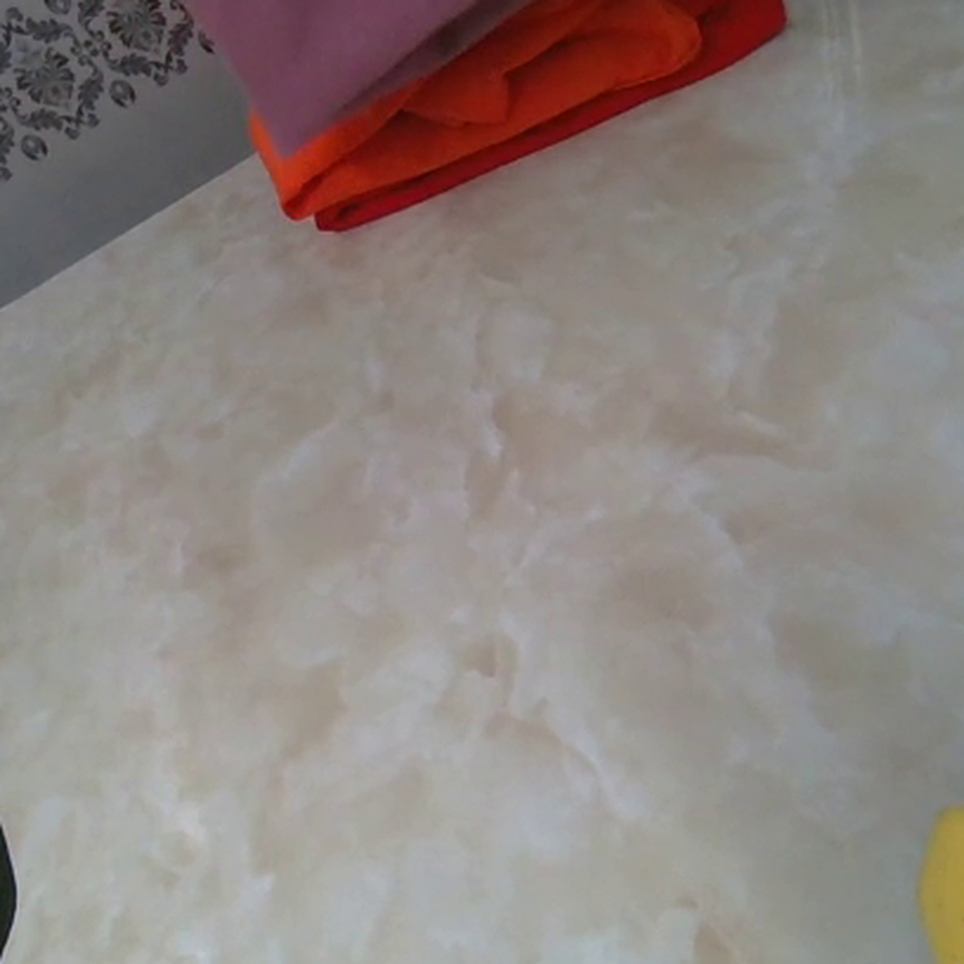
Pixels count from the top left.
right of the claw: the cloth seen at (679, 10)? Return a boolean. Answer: true
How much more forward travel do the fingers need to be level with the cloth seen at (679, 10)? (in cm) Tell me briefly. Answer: Close to 36.6 cm.
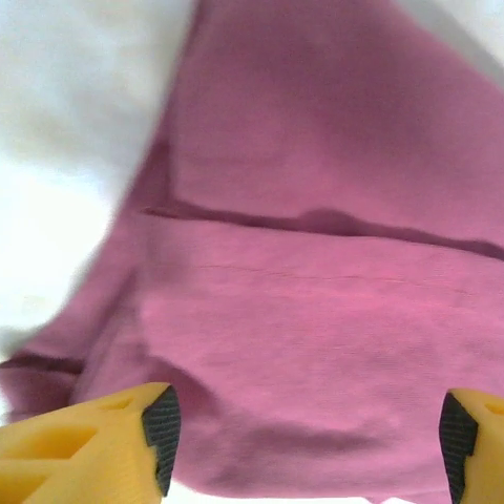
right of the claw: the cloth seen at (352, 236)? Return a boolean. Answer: true
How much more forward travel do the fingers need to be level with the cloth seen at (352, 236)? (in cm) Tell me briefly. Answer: Close to 6.5 cm.
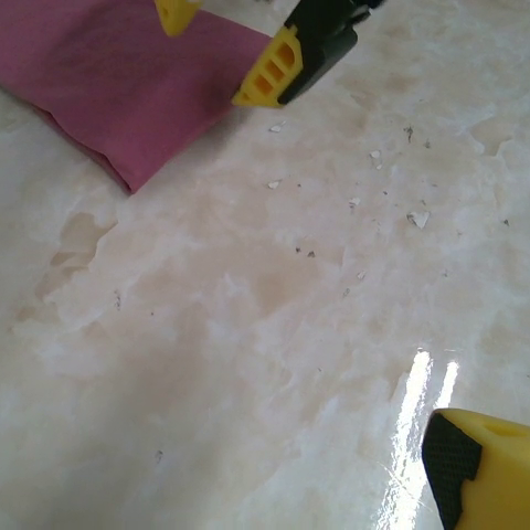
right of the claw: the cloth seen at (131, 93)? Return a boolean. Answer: false
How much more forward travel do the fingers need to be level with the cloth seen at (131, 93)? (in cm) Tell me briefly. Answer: Close to 26.0 cm.
